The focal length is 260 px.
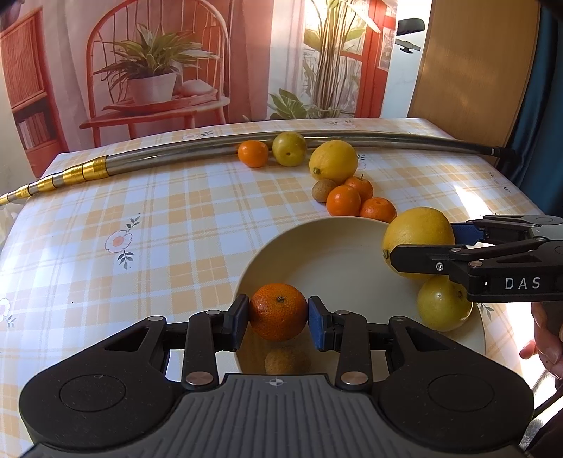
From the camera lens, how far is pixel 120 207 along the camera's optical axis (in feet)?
0.875

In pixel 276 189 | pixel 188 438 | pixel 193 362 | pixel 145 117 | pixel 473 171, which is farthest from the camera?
pixel 145 117

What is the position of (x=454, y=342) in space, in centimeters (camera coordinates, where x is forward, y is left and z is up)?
(6.8, -5.9, -3.5)

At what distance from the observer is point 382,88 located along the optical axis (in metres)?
0.711

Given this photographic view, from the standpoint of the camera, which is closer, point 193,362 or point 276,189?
point 193,362

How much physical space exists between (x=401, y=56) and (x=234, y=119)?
0.722 m

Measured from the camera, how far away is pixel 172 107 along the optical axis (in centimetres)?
64.3

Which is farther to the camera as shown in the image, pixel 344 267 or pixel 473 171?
pixel 473 171

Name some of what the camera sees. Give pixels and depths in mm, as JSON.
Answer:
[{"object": "mandarin", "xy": [278, 312], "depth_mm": 135}, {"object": "plate", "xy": [316, 247], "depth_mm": 224}]

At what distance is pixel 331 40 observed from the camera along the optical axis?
1.913 feet

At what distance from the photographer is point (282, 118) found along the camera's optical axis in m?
0.753

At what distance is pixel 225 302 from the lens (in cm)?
19.7

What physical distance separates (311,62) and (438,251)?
2.320 ft

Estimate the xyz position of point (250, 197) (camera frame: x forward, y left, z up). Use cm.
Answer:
(29.0, 3.0, 4.5)

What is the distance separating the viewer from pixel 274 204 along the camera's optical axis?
0.928 feet

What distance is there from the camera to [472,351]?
0.197 feet

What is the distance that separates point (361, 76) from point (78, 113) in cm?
86.5

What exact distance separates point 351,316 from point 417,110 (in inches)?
29.79
